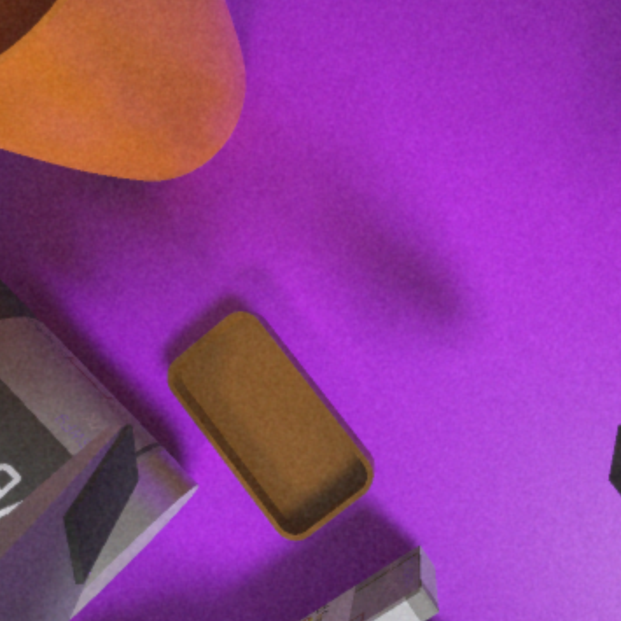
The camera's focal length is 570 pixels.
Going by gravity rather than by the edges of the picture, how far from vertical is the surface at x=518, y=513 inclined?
Around 90 degrees.

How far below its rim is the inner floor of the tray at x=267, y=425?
Around 0.8 cm.

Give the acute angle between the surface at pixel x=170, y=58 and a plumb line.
Around 3 degrees.

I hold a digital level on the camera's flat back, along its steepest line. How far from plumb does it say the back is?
Around 80 degrees.

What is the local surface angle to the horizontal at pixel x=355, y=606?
Around 90 degrees.

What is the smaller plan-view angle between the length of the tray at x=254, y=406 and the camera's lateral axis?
Around 51 degrees.

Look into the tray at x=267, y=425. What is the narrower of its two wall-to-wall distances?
Around 3.5 cm.

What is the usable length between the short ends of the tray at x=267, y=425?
Around 6.8 cm.

